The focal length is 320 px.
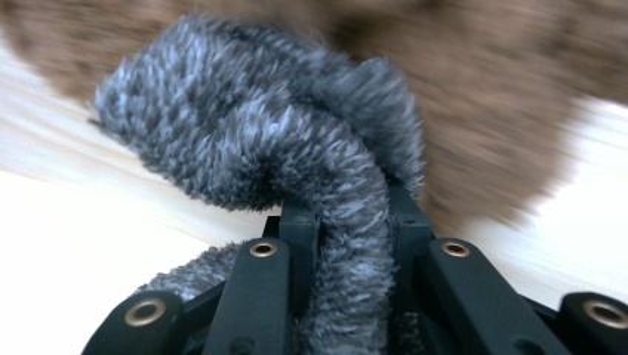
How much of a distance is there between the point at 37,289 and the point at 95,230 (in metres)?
0.034

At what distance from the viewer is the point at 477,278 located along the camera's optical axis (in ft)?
0.200

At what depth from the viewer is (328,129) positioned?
0.249 feet

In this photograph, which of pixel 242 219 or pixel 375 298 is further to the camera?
pixel 242 219

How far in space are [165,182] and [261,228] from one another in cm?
5.9

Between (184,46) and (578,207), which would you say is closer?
(184,46)

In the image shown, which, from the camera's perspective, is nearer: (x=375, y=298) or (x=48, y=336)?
(x=375, y=298)

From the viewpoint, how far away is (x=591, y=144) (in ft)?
0.589

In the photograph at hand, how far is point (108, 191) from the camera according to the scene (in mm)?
169

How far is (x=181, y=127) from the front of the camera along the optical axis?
0.080 m

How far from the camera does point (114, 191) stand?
0.555 feet

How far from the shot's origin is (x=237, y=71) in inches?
3.14

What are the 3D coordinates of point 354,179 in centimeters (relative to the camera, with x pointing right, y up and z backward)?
(1.0, -0.1, -7.5)

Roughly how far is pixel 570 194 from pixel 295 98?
0.546 feet

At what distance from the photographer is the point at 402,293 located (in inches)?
3.05

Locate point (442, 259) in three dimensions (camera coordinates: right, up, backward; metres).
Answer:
(0.027, -0.017, -0.066)

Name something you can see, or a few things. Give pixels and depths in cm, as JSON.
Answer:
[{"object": "grey fuzzy garment", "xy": [296, 156], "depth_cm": 7.5}]

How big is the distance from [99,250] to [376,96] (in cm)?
15.4
